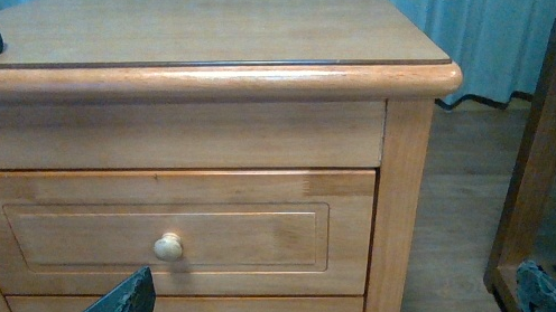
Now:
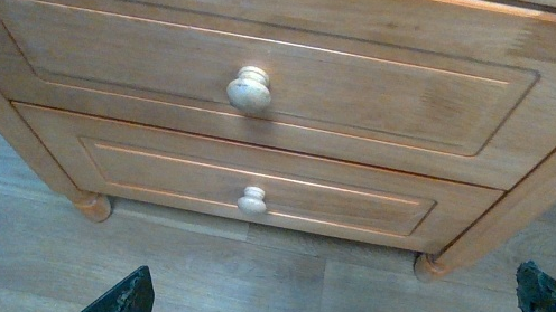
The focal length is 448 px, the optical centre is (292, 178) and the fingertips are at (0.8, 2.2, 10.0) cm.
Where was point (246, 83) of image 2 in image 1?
[165, 240]
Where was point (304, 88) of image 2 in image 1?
[203, 242]
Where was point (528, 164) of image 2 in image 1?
[362, 268]
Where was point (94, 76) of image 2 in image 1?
[69, 261]
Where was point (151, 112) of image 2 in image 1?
[107, 282]
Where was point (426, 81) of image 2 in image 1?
[270, 221]
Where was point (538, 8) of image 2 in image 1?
[306, 169]
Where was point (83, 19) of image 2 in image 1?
[65, 221]
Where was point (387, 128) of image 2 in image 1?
[263, 260]
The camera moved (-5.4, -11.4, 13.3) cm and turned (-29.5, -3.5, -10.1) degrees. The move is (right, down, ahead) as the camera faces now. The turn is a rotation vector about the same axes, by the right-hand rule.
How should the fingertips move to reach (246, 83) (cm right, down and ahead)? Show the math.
Match in image 1: (165, 240)
Lens distortion: small
Without the rotation = (165, 240) rotated by (29.5, 3.5, 10.1) degrees = (198, -21)
Disparity in y = -21 - 83 = -104 px
Pixels from centre = -21 - 178 = -199 px
Depth = (focal length * move down - pixels from centre * move ahead) / disparity = (448 * (-11.4) - (-199) * 13.3) / (-104) = (-5107.2 - (-2646.7)) / (-104) = -2460.5 / (-104) = 23.7 cm
Right of the camera = (x - centre x) * depth / focal length = (246 - 292) * 23.7 / 448 = -2.4 cm
Down from the camera = (y - centre y) * depth / focal length = (83 - 178) * 23.7 / 448 = -5.0 cm
Offset = (right, down, depth) - fingertips = (-2.4, -5.0, 23.7) - (0.8, 2.2, 10.0) = (-3.2, -7.2, 13.7) cm
Would the fingertips close on that exact spot? no
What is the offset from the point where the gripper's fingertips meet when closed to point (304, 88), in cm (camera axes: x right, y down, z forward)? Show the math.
Match in image 1: (203, 242)
Lens distortion: small
Without the rotation = (203, 242) rotated by (29.5, 3.5, 10.1) degrees = (237, -11)
Disparity in y = -11 - 88 = -99 px
Pixels from centre = -11 - 178 = -189 px
Depth = (focal length * move down - pixels from centre * move ahead) / disparity = (448 * (-11.4) - (-189) * 13.3) / (-99) = (-5107.2 - (-2513.7)) / (-99) = -2593.5 / (-99) = 26.2 cm
Right of the camera = (x - centre x) * depth / focal length = (304 - 292) * 26.2 / 448 = 0.7 cm
Down from the camera = (y - centre y) * depth / focal length = (88 - 178) * 26.2 / 448 = -5.3 cm
Offset = (right, down, depth) - fingertips = (0.7, -5.3, 26.2) - (0.8, 2.2, 10.0) = (-0.1, -7.5, 16.2) cm
Would the fingertips close on that exact spot? no
